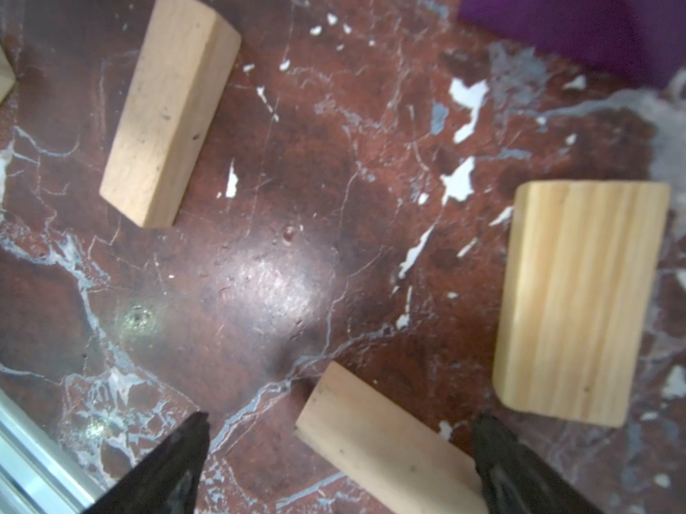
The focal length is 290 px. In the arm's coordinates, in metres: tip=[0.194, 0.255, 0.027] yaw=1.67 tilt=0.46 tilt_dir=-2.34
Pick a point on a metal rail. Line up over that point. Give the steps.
Metal rail: at (2, 446)
Spot straight below the gripper: (339, 415)
Offset right in the picture ~ -0.225 m
Offset up in the picture ~ -0.070 m
Picture right, in the arm's axes = (cos(yaw), sin(yaw)) = (cos(1.67), sin(1.67)) = (-0.099, 0.995)
Picture up, in the arm's axes = (-sin(yaw), cos(yaw)) = (-0.995, -0.099)
Move = offset right * picture right + offset up * picture up = -0.225 * (-0.099, 0.995) + (-0.070) * (-0.995, -0.099) = (0.092, -0.217) m
Target = tip + move = (0.194, 0.255) + (0.092, -0.217) = (0.286, 0.038) m
Distance to move = sqrt(0.092**2 + (-0.217)**2) = 0.236 m
Already lined up (within 0.02 m)? 0.236 >= 0.02, so no
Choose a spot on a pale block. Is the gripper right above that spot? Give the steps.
Pale block: at (381, 442)
Spot straight below the gripper: (339, 415)
Offset right in the picture ~ 0.014 m
Offset up in the picture ~ -0.007 m
Picture right, in the arm's axes = (cos(yaw), sin(yaw)) = (cos(1.67), sin(1.67)) = (-0.099, 0.995)
Picture up, in the arm's axes = (-sin(yaw), cos(yaw)) = (-0.995, -0.099)
Move = offset right * picture right + offset up * picture up = 0.014 * (-0.099, 0.995) + (-0.007) * (-0.995, -0.099) = (0.006, 0.015) m
Target = tip + move = (0.194, 0.255) + (0.006, 0.015) = (0.200, 0.270) m
Distance to move = sqrt(0.006**2 + 0.015**2) = 0.016 m
Lined up (within 0.02 m)? 0.016 < 0.02, so yes
